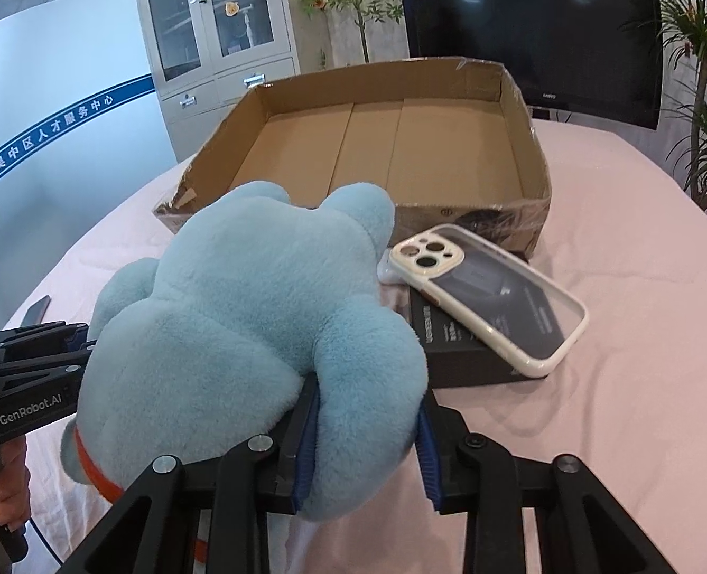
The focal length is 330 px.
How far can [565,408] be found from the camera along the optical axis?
19.7 cm

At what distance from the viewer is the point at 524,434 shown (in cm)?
18.9

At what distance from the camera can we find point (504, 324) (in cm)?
17.3

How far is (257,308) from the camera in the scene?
0.101 metres

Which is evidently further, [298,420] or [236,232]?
[236,232]

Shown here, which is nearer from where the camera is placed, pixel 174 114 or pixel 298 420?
pixel 298 420

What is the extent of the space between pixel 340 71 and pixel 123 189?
1.443 m

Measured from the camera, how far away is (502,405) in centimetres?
20.8

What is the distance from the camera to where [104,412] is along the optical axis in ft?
0.265

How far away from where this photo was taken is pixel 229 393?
91 millimetres

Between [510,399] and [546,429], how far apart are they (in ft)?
0.126

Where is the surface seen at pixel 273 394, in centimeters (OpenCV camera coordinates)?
(-2.5, 3.3, 9.5)

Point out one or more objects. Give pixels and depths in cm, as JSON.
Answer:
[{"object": "plush toy", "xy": [260, 311], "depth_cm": 10.1}, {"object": "black box", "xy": [466, 348], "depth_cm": 17.4}, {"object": "phone case", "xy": [487, 290], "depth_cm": 19.4}]

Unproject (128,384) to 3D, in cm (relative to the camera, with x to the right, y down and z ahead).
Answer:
(-7.4, 3.2, 8.4)

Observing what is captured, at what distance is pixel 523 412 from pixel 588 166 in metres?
0.573

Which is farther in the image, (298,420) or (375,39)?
(375,39)

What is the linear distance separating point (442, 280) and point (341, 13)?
59.39 inches

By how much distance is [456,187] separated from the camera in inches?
13.71
